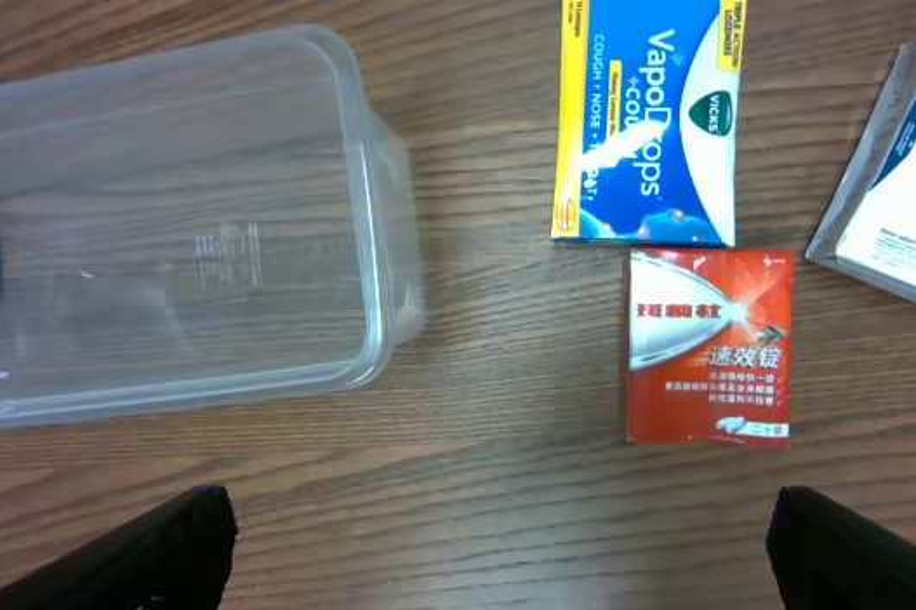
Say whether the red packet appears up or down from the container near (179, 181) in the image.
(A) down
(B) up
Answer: A
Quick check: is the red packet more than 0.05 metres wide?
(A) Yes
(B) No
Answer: A
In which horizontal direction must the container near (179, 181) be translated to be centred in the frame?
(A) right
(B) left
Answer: A
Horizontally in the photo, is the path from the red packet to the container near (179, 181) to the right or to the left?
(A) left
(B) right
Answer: A
